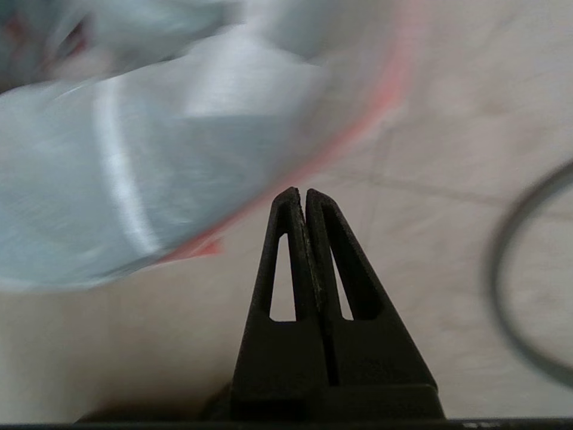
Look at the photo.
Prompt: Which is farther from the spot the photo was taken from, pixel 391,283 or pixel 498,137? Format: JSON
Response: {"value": "pixel 391,283"}

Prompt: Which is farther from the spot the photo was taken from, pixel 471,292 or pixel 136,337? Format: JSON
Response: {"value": "pixel 136,337"}

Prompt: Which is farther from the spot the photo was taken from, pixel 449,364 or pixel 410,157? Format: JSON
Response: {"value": "pixel 449,364"}

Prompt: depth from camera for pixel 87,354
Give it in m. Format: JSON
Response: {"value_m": 0.558}

